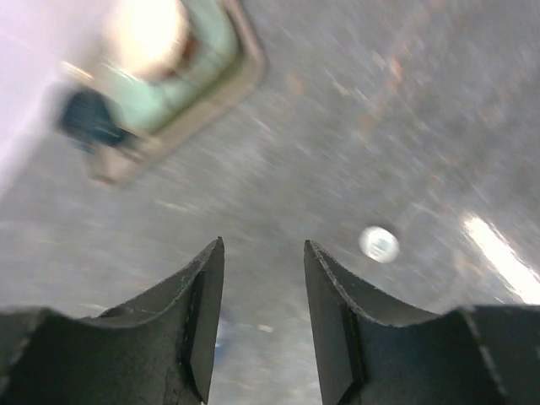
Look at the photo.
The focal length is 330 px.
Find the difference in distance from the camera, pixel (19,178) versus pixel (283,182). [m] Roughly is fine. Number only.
0.28
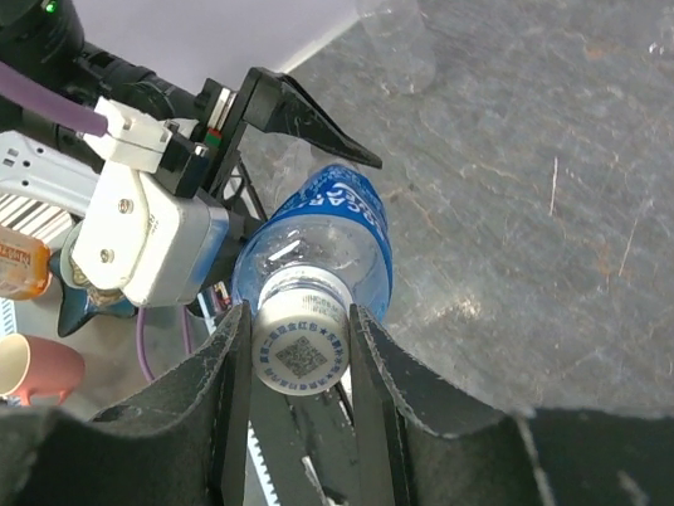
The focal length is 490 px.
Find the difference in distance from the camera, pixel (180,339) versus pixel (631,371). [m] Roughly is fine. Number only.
0.20
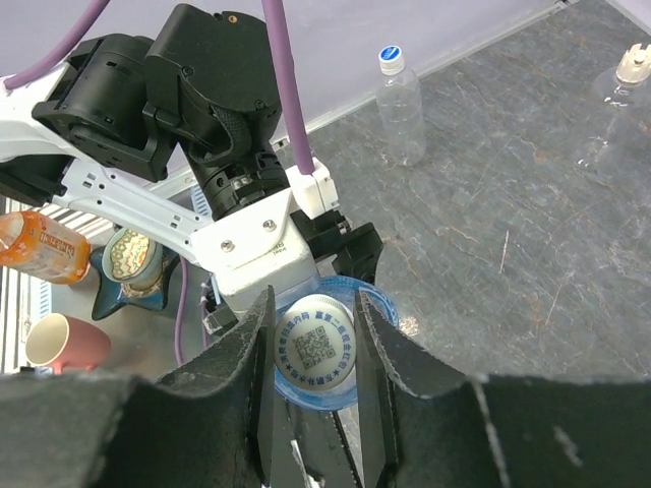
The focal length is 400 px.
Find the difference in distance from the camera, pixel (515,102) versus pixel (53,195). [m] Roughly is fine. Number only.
0.25
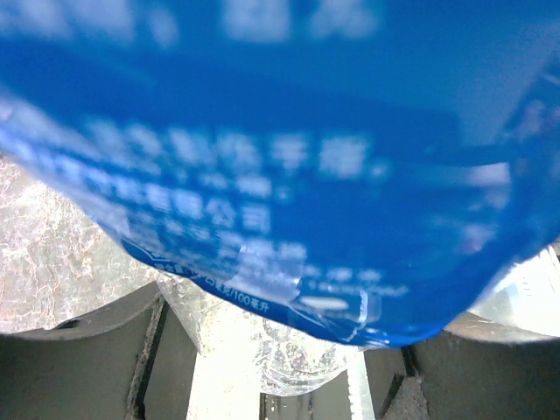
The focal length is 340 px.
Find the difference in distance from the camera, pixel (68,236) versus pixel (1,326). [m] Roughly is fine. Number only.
0.07
